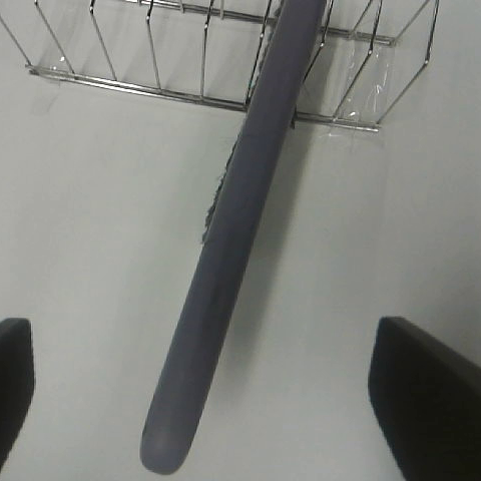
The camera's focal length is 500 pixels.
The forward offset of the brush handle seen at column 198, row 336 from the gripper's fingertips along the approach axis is 5.2 in.
